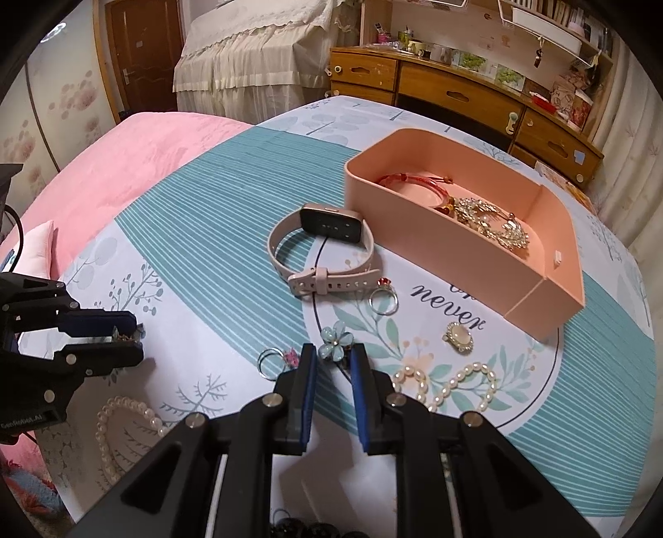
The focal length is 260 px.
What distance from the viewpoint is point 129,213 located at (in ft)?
0.673

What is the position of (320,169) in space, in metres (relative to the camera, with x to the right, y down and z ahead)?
(-0.011, -0.114, 0.230)

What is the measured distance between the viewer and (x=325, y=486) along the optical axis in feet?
0.306

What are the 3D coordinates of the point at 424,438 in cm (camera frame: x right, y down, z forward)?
(2.7, 4.4, 6.0)

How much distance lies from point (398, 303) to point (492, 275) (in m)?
0.062

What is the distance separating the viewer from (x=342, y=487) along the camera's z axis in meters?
0.093

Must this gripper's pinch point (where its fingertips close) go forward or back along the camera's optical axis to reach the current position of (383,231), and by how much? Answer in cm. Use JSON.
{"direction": "forward", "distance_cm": 3.2}

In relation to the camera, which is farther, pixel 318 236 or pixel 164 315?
pixel 318 236

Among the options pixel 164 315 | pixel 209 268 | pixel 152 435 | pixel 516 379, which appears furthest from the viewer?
pixel 209 268

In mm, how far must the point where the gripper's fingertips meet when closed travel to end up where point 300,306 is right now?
36

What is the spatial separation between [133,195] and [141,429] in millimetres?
591

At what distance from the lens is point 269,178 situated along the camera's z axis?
22.1 centimetres

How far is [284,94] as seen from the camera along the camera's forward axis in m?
0.973

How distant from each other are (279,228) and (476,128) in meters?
0.962

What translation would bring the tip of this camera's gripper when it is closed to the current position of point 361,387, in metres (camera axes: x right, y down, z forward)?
(0.010, 0.001, -0.041)

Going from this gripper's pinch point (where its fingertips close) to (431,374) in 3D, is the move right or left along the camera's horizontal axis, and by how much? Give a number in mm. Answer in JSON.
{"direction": "right", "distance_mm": 53}

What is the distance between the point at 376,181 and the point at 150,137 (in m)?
0.989

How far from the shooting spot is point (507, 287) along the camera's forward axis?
4.97 inches

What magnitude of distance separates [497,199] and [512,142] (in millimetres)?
791

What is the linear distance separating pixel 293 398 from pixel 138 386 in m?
0.116

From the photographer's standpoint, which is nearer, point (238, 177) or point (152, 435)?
point (152, 435)

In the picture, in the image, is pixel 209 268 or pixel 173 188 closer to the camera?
pixel 209 268

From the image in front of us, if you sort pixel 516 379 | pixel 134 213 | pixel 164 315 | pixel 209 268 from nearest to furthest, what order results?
pixel 516 379
pixel 164 315
pixel 209 268
pixel 134 213

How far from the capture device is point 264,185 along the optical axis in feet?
0.702

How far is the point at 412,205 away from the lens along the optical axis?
13.3 centimetres

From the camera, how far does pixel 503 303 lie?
0.448 ft

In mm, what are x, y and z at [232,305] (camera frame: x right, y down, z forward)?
(-62, 13, 147)
